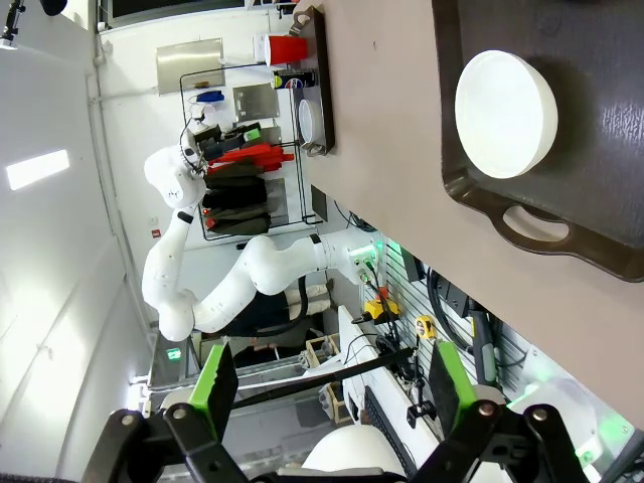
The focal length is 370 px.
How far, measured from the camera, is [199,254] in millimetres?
4235

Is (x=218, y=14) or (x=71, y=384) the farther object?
(x=218, y=14)

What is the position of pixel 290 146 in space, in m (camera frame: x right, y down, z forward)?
(-0.411, -1.155, 3.978)

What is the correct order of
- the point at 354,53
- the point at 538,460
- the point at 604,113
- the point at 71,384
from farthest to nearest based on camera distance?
the point at 71,384, the point at 354,53, the point at 604,113, the point at 538,460

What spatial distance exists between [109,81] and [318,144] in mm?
3294

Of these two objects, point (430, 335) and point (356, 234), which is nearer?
point (430, 335)

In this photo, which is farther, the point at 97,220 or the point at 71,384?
the point at 97,220

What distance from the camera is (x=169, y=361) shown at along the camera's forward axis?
3.937m

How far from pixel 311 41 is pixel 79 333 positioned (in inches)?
110.92

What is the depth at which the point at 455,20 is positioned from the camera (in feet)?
1.133

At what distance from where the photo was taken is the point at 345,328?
56.28 inches

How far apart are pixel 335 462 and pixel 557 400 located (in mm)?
329

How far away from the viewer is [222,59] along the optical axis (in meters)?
3.307

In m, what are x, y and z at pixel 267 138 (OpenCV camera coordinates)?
(-0.656, -1.219, 3.852)

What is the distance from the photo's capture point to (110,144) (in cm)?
326.4

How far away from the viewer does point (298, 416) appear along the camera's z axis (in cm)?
353.7

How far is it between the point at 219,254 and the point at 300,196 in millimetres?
1204

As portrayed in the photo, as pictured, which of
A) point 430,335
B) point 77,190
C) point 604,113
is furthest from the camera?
point 77,190

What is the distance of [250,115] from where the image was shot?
144.80 inches

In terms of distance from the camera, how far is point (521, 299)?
0.363 metres

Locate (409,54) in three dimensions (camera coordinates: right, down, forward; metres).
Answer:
(0.120, -0.284, 0.472)

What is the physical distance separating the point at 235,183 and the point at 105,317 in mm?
1954

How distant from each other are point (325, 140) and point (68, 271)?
8.536 ft
